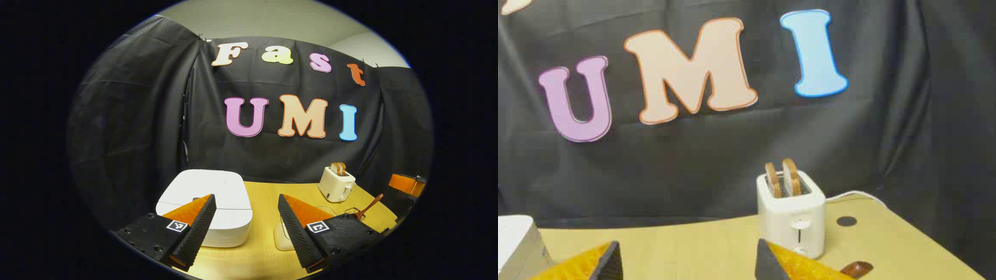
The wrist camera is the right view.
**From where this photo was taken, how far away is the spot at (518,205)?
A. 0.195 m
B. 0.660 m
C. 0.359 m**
B.

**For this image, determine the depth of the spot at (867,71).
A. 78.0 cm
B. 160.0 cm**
A.

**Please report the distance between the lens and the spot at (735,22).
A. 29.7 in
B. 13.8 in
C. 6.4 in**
A.

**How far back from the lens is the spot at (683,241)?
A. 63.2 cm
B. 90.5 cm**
A.

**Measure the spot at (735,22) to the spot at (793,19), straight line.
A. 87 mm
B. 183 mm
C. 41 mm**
B.

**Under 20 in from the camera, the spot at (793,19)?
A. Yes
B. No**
B.

